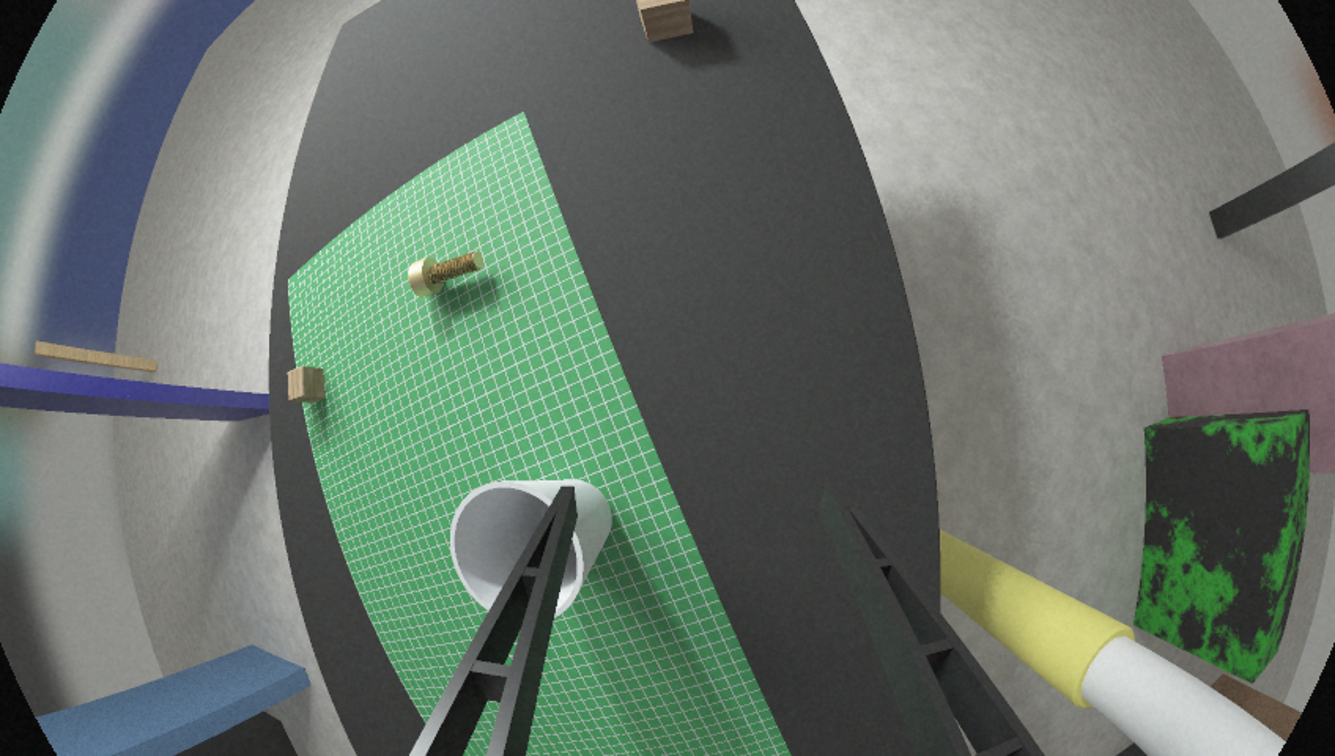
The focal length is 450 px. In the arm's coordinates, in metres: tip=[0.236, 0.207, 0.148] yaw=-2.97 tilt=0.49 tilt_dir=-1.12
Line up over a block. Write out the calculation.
Block: pixel (665, 18)
Where the gripper would land: (717, 449)
Gap right in the picture ≈ -0.034 m
Gap up in the picture ≈ 0.363 m
Picture right, in the arm's axes = (cos(yaw), sin(yaw)) = (cos(-2.97), sin(-2.97)) = (-0.985, -0.171)
Picture up, in the arm's axes = (-sin(yaw), cos(yaw)) = (0.171, -0.985)
Move = gap right · picture right + gap up · picture up = -0.034 · (-0.985, -0.171) + 0.363 · (0.171, -0.985) = (0.096, -0.352) m
Target = tip + move = (0.236, 0.207) + (0.096, -0.352) = (0.332, -0.145) m
Distance to move = √(0.096² + (-0.352)²) = 0.365 m
Lined up already (within 0.02 m)? 0.365 ≥ 0.02, so no
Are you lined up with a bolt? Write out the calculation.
Bolt: pixel (435, 273)
Where the gripper would land: (717, 449)
Gap right in the picture ≈ -0.215 m
Gap up in the picture ≈ 0.130 m
Picture right, in the arm's axes = (cos(yaw), sin(yaw)) = (cos(-2.97), sin(-2.97)) = (-0.985, -0.171)
Picture up, in the arm's axes = (-sin(yaw), cos(yaw)) = (0.171, -0.985)
Move = gap right · picture right + gap up · picture up = -0.215 · (-0.985, -0.171) + 0.130 · (0.171, -0.985) = (0.234, -0.091) m
Target = tip + move = (0.236, 0.207) + (0.234, -0.091) = (0.470, 0.116) m
Distance to move = √(0.234² + (-0.091)²) = 0.251 m
Lined up (within 0.02 m)? 0.251 ≥ 0.02, so no
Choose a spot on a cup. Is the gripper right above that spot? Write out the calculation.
Cup: pixel (509, 526)
Where the gripper would land: (717, 449)
Gap right in the picture ≈ -0.128 m
Gap up in the picture ≈ -0.050 m
Picture right, in the arm's axes = (cos(yaw), sin(yaw)) = (cos(-2.97), sin(-2.97)) = (-0.985, -0.171)
Picture up, in the arm's axes = (-sin(yaw), cos(yaw)) = (0.171, -0.985)
Move = gap right · picture right + gap up · picture up = -0.128 · (-0.985, -0.171) + (-0.050) · (0.171, -0.985) = (0.118, 0.071) m
Target = tip + move = (0.236, 0.207) + (0.118, 0.071) = (0.354, 0.278) m
Distance to move = √(0.118² + 0.071²) = 0.138 m
Lined up (within 0.02 m)? 0.138 ≥ 0.02, so no
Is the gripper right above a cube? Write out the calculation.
Cube: pixel (306, 385)
Where the gripper would land: (717, 449)
Gap right in the picture ≈ -0.369 m
Gap up in the picture ≈ 0.042 m
Picture right, in the arm's axes = (cos(yaw), sin(yaw)) = (cos(-2.97), sin(-2.97)) = (-0.985, -0.171)
Picture up, in the arm's axes = (-sin(yaw), cos(yaw)) = (0.171, -0.985)
Move = gap right · picture right + gap up · picture up = -0.369 · (-0.985, -0.171) + 0.042 · (0.171, -0.985) = (0.371, 0.022) m
Target = tip + move = (0.236, 0.207) + (0.371, 0.022) = (0.607, 0.229) m
Distance to move = √(0.371² + 0.022²) = 0.372 m
Lined up (within 0.02 m)? 0.372 ≥ 0.02, so no
